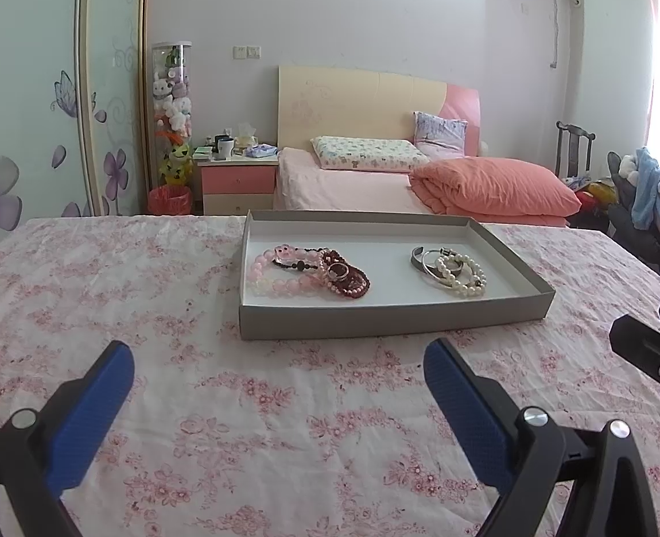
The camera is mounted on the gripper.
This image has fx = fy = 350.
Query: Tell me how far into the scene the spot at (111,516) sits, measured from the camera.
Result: The camera is 0.131 m from the spot at (111,516).
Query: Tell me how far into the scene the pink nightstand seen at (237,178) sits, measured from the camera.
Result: The camera is 1.938 m from the pink nightstand seen at (237,178).
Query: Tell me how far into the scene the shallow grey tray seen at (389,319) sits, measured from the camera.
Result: The camera is 0.293 m from the shallow grey tray seen at (389,319).
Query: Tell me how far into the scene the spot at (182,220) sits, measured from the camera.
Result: The camera is 0.478 m from the spot at (182,220).
